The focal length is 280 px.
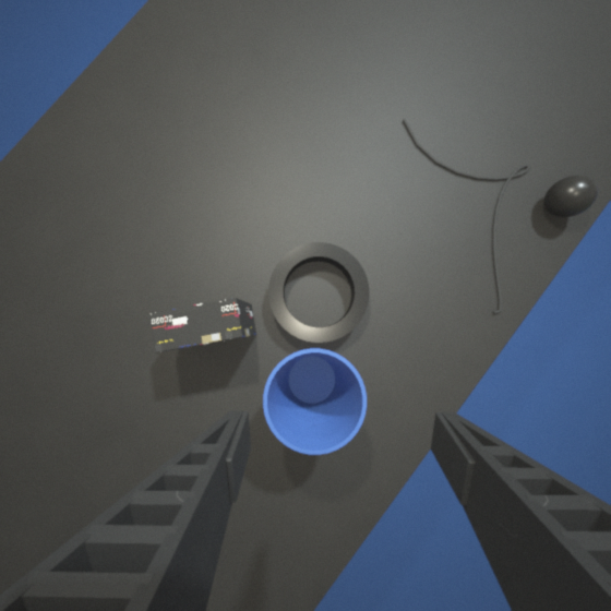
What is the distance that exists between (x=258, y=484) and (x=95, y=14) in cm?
167.2

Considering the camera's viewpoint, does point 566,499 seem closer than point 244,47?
Yes

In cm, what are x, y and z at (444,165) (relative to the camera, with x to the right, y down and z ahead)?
(16.3, -16.4, 32.3)

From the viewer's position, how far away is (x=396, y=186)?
32.4cm

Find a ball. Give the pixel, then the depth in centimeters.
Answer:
[571,195], 28.6 centimeters

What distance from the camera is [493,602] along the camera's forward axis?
0.892 m

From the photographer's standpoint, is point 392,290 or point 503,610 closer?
point 392,290

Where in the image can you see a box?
(202, 324)

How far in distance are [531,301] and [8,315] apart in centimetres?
59.4

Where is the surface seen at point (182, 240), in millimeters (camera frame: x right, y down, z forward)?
(-142, -75, 318)

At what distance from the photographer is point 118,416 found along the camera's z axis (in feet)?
0.993

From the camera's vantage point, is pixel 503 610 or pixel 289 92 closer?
pixel 289 92

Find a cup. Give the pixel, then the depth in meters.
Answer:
(314, 402), 0.301 meters

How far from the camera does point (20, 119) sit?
1012mm

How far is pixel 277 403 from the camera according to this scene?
0.244 meters

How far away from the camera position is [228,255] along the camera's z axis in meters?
0.317

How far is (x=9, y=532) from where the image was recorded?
0.293 m

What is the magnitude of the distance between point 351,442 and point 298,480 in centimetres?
7.1

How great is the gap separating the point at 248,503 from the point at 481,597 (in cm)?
113.8

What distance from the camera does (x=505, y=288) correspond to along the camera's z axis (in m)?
0.316
